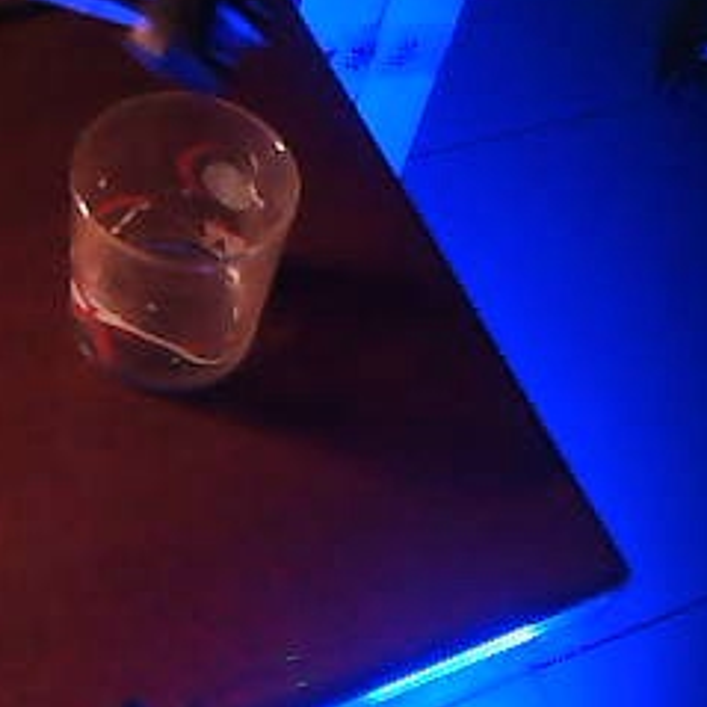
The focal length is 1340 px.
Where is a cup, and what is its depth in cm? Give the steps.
Location: (187, 187)
Edge pixels: (72, 206), (274, 273)
Apparent size = sqrt((274 - 72)**2 + (273 - 206)**2) = 213 px
Actual size ~ 7.6 cm
Depth = focal length * actual size / apparent size = 1340 * 7.6 / 213 = 47.8 cm
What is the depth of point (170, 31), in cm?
29.8
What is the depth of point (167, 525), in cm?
48.3
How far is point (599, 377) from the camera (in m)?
1.530
